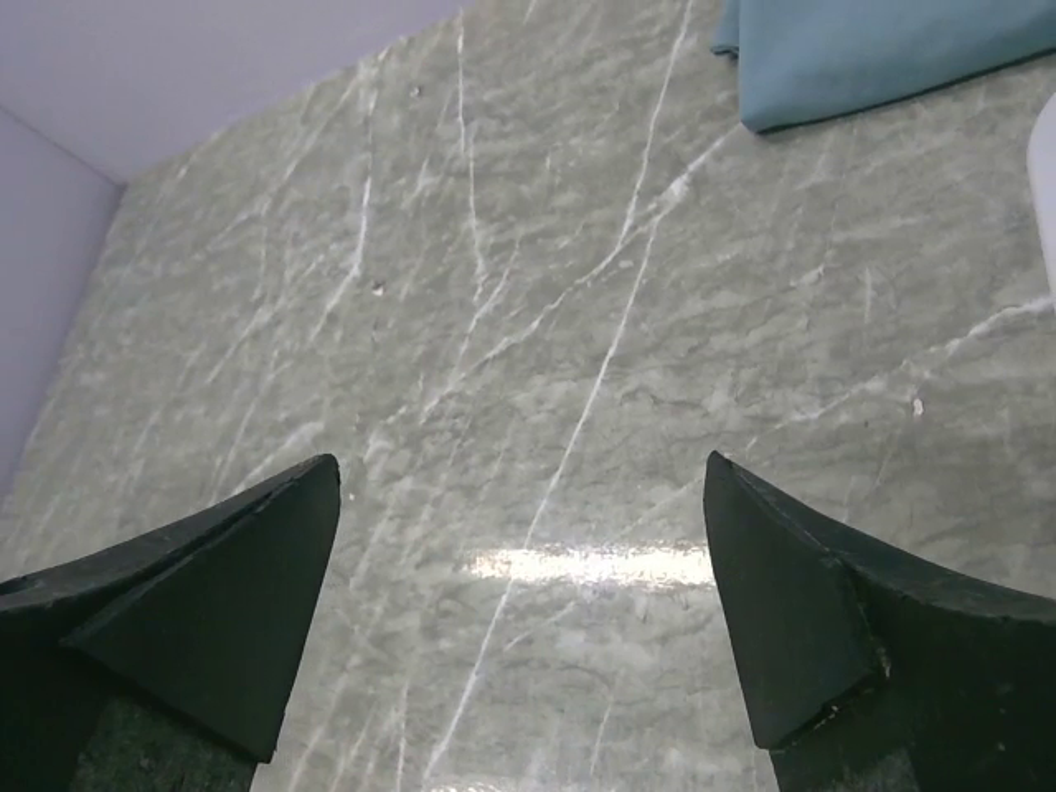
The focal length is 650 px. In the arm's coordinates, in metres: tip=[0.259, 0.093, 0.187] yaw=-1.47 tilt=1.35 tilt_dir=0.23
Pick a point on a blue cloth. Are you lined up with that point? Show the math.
Blue cloth: pixel (815, 58)
Spot straight below the gripper: (737, 582)
Gap right in the picture ~ 0.082 m
Gap up in the picture ~ 0.253 m
Picture right, in the arm's axes = (cos(yaw), sin(yaw)) = (cos(-1.47), sin(-1.47)) = (0.101, -0.995)
Picture up, in the arm's axes = (-sin(yaw), cos(yaw)) = (0.995, 0.101)
Move = gap right * picture right + gap up * picture up = 0.082 * (0.101, -0.995) + 0.253 * (0.995, 0.101) = (0.260, -0.056) m
New position = tip + move = (0.259, 0.093) + (0.260, -0.056) = (0.519, 0.037) m
Distance to move = sqrt(0.260**2 + (-0.056)**2) = 0.266 m
Lined up (within 0.02 m)? 0.266 >= 0.02, so no
